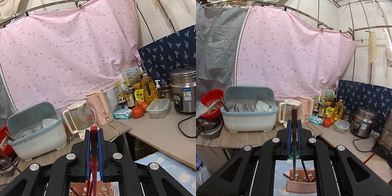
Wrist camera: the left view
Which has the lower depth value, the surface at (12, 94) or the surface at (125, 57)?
Pretty sure it's the surface at (12, 94).
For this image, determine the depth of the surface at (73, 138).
Somewhere near 0.784 meters.
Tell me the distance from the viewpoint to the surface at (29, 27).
Looks like 0.756 meters.
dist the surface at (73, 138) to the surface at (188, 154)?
0.708 meters or so.
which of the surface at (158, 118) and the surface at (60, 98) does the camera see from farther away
It would be the surface at (60, 98).
